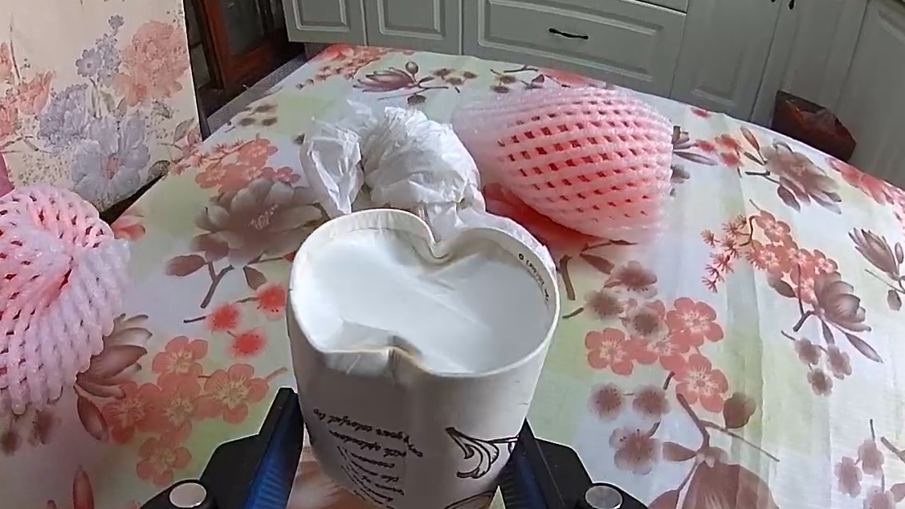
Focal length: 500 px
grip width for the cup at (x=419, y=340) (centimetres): 4.5
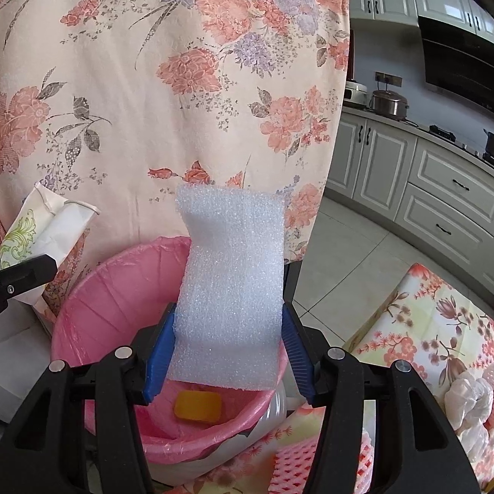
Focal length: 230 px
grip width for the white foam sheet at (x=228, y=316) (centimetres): 4.9
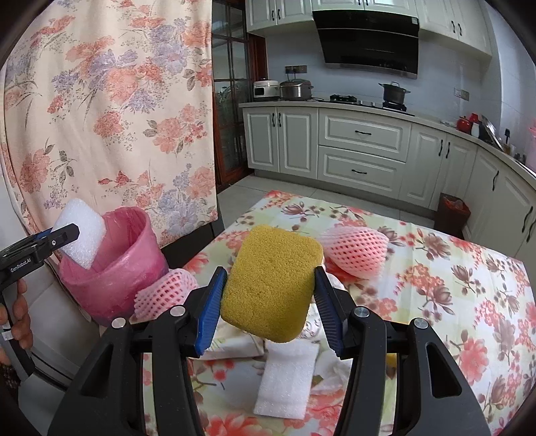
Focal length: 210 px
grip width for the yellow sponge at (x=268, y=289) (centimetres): 4.7
